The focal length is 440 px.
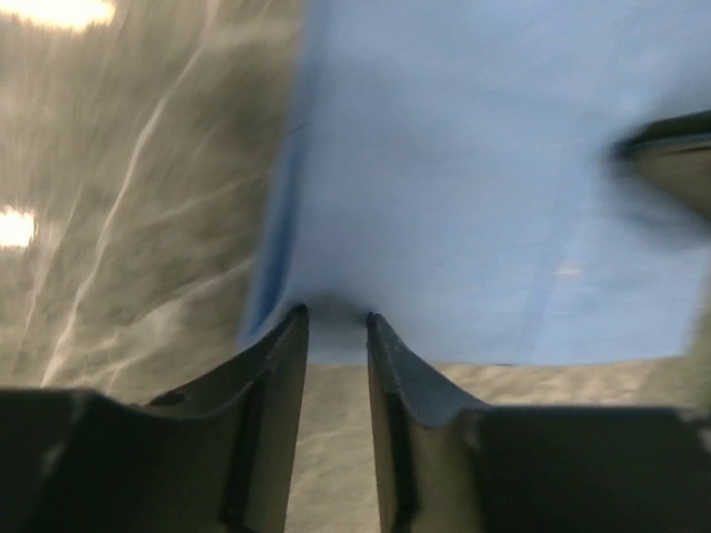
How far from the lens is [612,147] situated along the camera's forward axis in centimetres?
19.5

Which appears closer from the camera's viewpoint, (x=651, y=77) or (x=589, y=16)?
(x=589, y=16)

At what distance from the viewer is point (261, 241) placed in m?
0.161

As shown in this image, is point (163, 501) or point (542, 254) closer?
point (163, 501)

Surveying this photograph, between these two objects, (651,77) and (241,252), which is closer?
(241,252)

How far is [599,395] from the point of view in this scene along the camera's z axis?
1.081 ft

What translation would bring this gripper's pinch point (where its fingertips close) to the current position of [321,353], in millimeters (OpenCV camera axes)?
(-8, 20, 43)

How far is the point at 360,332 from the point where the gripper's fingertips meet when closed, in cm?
4.7

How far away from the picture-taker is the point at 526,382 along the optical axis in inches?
10.90

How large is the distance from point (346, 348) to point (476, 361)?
0.227ft

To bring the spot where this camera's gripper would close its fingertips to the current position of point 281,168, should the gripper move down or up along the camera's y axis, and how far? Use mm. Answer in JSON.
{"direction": "up", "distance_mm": 54}

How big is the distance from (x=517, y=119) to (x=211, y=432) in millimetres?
168

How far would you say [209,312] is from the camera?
16.3cm

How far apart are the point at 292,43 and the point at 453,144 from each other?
72 millimetres

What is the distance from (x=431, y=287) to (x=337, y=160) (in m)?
0.071

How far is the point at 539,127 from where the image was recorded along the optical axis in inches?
7.05

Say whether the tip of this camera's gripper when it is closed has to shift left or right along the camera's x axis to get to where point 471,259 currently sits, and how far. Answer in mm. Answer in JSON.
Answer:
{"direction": "right", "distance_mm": 59}

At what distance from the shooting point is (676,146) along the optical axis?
170mm

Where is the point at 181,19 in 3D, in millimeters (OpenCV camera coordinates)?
(-50, -72, 125)

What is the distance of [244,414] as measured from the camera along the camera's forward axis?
70 millimetres

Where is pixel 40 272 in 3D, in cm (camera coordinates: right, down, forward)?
(-9.7, 0.1, 13.3)

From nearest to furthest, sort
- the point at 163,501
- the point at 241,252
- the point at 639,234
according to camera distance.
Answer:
1. the point at 163,501
2. the point at 241,252
3. the point at 639,234

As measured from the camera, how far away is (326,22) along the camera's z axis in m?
0.142

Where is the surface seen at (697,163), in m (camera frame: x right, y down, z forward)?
(0.136, -0.042, 0.170)

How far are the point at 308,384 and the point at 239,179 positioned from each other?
9.8cm

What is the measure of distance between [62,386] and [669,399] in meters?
0.467

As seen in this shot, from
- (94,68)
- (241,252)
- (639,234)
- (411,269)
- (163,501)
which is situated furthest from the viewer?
(639,234)
